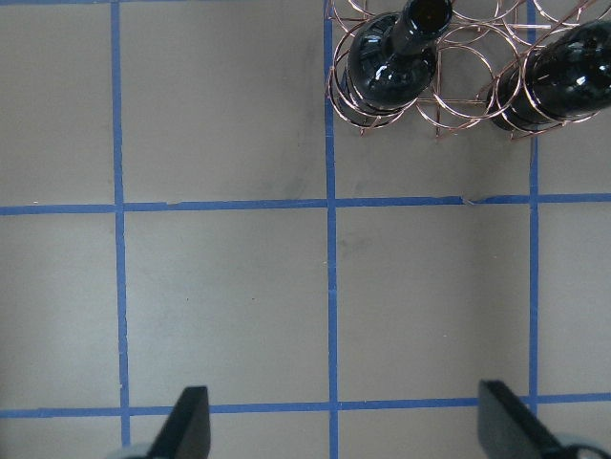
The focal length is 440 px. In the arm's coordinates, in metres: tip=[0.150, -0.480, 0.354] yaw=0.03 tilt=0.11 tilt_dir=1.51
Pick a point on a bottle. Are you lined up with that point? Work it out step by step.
Bottle: pixel (567, 76)
Spot straight below the gripper: (316, 285)
Error right in the picture: about 0.203 m
Error up in the picture: about 0.182 m
Picture right, in the arm's axes = (cos(yaw), sin(yaw)) = (cos(0.03), sin(0.03)) = (1.000, 0.030)
Picture up, in the arm's axes = (-sin(yaw), cos(yaw)) = (-0.030, 1.000)
Move = error right * picture right + error up * picture up = 0.203 * (1.000, 0.030) + 0.182 * (-0.030, 1.000) = (0.198, 0.188) m
Target = tip + move = (0.150, -0.480) + (0.198, 0.188) = (0.348, -0.292) m
Distance to move = sqrt(0.198^2 + 0.188^2) = 0.273 m
Lined up (within 0.02 m)? 0.273 >= 0.02, so no
